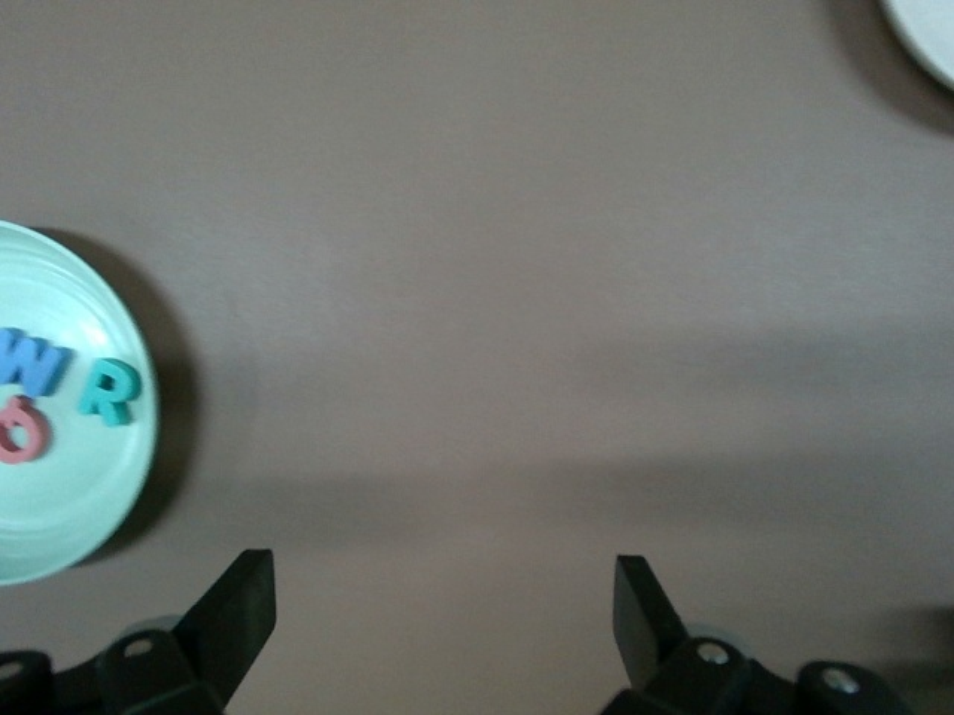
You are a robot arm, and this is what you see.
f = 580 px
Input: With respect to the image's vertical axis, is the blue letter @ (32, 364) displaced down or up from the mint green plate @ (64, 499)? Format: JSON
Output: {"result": "up"}
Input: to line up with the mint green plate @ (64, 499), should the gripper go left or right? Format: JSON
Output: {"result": "left"}
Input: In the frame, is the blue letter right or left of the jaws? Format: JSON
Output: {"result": "left"}
